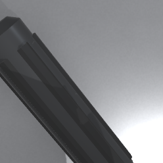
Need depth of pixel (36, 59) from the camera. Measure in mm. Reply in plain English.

The estimated depth of pixel (36, 59) from the camera is 118 millimeters.

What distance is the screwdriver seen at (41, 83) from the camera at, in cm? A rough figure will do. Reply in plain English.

The depth of the screwdriver seen at (41, 83) is 12 centimeters.

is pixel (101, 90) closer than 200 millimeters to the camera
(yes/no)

Yes

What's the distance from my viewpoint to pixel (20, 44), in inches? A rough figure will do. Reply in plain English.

Relative to the camera, pixel (20, 44) sits at a depth of 5 inches.

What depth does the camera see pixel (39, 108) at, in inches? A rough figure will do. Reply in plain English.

The depth of pixel (39, 108) is 5 inches.

